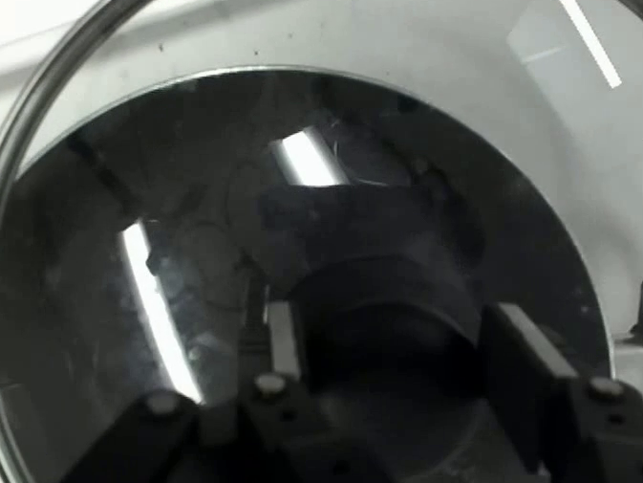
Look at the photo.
Does the point at (331, 437) appear deeper in the image than the point at (338, 386)?
No.
Does the point at (246, 284) appear deeper in the image than the point at (557, 143)?
No.
Does the point at (559, 140) appear deeper in the image than the point at (269, 193)?
Yes.
Measure the straight-line distance from the point at (331, 437) to the point at (246, 284). Roughly is fine.
0.12m.
How far is the point at (291, 205) from me, looking through this camera? Roughly is fine.
0.22m.
Distance between the point at (291, 205) and the point at (338, 386) please
Roughly is fine.
0.07m.
